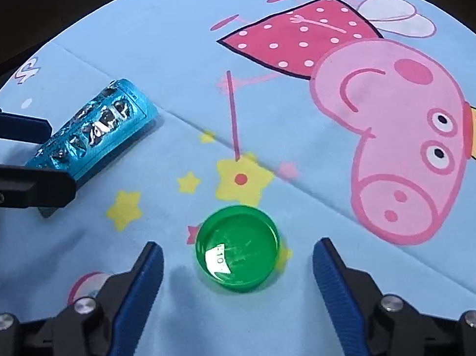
Prompt: If we keep only the pixel columns to the left of the green round cap seen at [237, 244]'s center, is the blue foil blister pack seen at [120, 112]'s center kept?
A. no
B. yes
Response: B

Prompt: Scanning the photo from the right edge inward, does the green round cap seen at [237, 244] show up later than the blue foil blister pack seen at [120, 112]?
A. yes
B. no
Response: B

